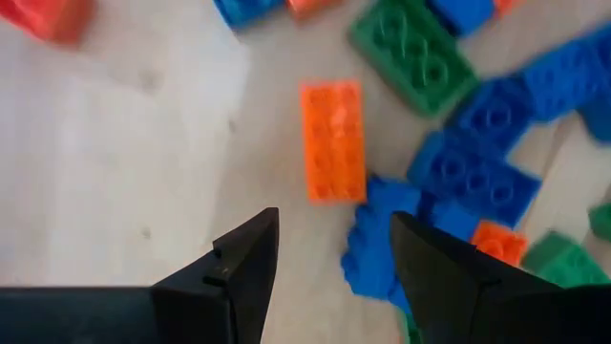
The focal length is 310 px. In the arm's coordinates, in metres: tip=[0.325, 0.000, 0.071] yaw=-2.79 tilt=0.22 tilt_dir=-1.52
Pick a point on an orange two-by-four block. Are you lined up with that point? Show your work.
Orange two-by-four block: at (332, 140)
Spot straight below the gripper: (320, 195)
Error right in the picture ≈ 0.005 m
Error up in the picture ≈ 0.029 m
Picture right, in the arm's axes = (cos(yaw), sin(yaw)) = (cos(-2.79), sin(-2.79)) = (-0.939, -0.344)
Picture up, in the arm's axes = (-sin(yaw), cos(yaw)) = (0.344, -0.939)
Move = error right × picture right + error up × picture up = 0.005 × (-0.939, -0.344) + 0.029 × (0.344, -0.939) = (0.005, -0.029) m
Goal = tip + move = (0.325, 0.000) + (0.005, -0.029) = (0.330, -0.029) m
Length of the move = √(0.005² + (-0.029)²) = 0.029 m
Lined up (within 0.02 m)? 0.029 ≥ 0.02, so no
